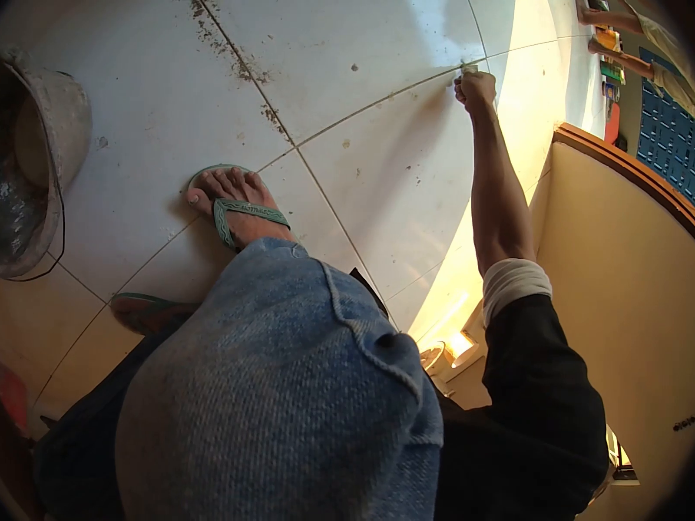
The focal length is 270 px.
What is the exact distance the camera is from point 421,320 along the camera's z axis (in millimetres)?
925

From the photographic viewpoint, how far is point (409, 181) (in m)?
0.539

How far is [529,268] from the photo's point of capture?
0.788 feet

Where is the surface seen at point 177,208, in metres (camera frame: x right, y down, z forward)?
(-0.277, -0.086, 0.370)

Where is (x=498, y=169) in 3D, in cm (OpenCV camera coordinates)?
(21.0, -12.4, 31.3)

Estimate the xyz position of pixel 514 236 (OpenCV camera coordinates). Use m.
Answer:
(0.210, -0.030, 0.287)

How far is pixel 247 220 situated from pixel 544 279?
1.330 feet

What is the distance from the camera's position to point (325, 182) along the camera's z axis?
1.523 ft

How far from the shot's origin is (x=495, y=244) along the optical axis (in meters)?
0.305

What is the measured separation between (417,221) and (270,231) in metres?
0.360

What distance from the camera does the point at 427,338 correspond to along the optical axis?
103.1 centimetres

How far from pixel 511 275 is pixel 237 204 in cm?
37.2

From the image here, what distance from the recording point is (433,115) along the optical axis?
473mm

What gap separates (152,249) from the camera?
38.3cm

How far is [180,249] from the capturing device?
40.8 centimetres
